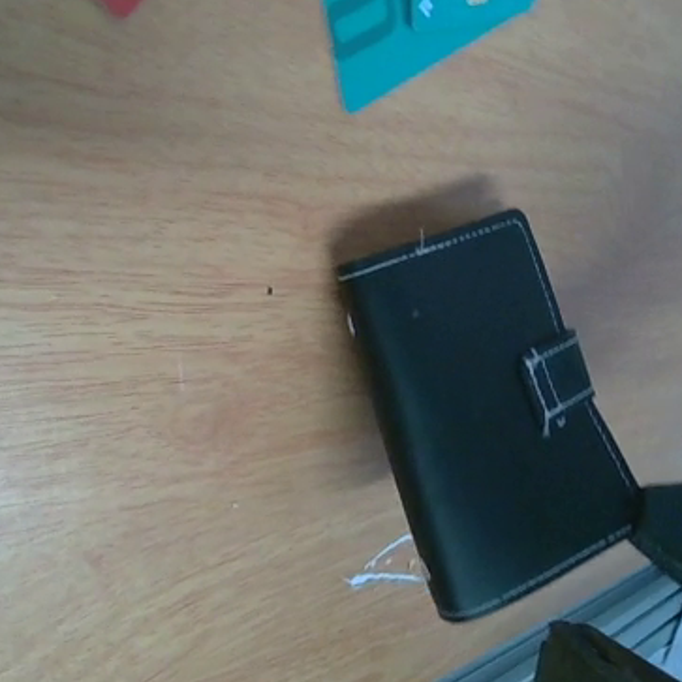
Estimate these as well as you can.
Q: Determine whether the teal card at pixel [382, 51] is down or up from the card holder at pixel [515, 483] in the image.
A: up
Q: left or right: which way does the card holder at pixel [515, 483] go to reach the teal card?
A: left
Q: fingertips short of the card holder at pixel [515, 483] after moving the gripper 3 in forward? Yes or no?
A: yes
